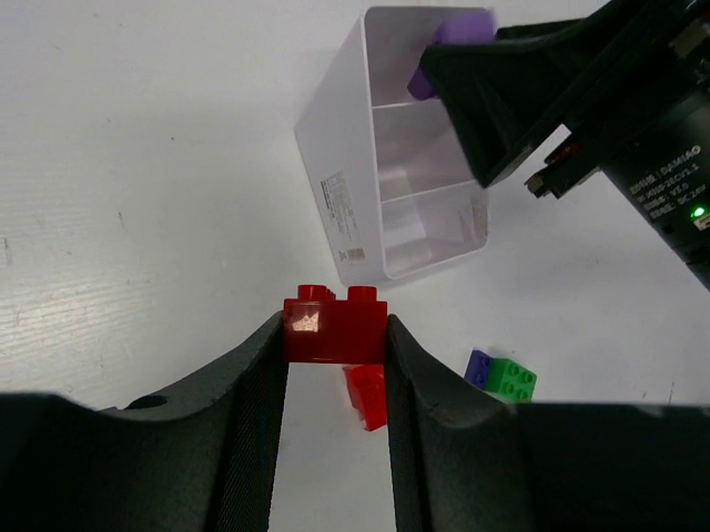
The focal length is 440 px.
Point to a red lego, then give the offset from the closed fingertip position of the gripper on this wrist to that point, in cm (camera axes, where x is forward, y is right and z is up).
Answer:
(333, 331), offset (-2.1, 0.0, -0.1)

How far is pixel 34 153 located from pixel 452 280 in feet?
1.061

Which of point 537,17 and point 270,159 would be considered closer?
point 270,159

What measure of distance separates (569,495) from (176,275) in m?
0.297

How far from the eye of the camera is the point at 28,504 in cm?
3.5

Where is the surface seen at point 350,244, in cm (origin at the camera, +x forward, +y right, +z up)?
(31.1, -0.2, 1.7)

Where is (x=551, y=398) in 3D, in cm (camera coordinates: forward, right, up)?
(41.9, 19.3, -12.6)

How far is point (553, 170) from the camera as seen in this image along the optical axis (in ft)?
0.642

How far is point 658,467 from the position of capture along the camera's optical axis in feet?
0.101

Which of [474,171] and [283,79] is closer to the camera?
[474,171]

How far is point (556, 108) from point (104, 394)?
28.8cm

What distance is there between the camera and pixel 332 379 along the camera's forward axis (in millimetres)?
329

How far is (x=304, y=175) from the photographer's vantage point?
345mm

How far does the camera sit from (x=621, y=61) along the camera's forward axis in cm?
13.9

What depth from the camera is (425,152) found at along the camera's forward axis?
35.2 centimetres

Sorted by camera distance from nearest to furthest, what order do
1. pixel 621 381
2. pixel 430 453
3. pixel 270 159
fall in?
pixel 430 453, pixel 270 159, pixel 621 381

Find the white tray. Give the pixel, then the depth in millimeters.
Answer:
(344, 177), 289 millimeters

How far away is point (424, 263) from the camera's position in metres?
0.376

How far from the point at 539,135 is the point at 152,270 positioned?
24.5 cm

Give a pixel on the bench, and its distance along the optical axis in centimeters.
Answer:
(133, 167), 29.2 centimeters
